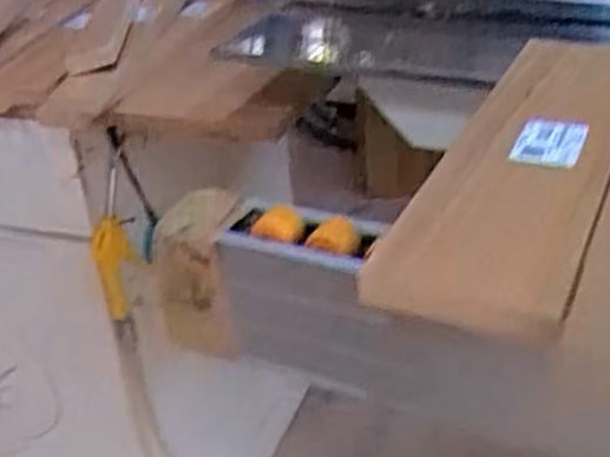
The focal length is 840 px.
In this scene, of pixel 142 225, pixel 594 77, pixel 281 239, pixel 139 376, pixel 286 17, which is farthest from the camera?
pixel 139 376

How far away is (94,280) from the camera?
1.015 metres

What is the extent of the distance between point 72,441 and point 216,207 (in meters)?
0.755

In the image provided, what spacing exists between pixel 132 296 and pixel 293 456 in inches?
19.86

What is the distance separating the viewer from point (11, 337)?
1102 mm

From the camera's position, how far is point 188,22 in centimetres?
110.8

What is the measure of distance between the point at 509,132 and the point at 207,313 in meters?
0.231

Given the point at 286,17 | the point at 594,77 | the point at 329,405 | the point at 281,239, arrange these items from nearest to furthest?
the point at 281,239 → the point at 594,77 → the point at 286,17 → the point at 329,405

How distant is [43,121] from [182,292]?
39.7 cm

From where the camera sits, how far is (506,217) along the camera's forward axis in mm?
465

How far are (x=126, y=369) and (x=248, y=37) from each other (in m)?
0.469

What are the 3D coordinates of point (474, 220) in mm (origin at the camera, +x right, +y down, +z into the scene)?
(93, -4, 462)

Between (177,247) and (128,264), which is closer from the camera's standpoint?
(177,247)

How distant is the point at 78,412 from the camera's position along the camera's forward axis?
1.145m

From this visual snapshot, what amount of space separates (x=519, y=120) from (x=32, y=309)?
71.6 centimetres

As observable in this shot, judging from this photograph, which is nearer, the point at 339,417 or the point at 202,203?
the point at 202,203

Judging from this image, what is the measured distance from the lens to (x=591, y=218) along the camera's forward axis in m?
0.461

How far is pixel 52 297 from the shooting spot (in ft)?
3.433

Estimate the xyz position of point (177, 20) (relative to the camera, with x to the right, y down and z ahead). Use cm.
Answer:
(-17.0, -27.8, 111.6)

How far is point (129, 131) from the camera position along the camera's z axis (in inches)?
35.84

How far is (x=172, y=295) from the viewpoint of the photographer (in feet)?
1.768

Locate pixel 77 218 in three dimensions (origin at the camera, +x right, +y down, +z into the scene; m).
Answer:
(-0.261, -0.012, 0.968)
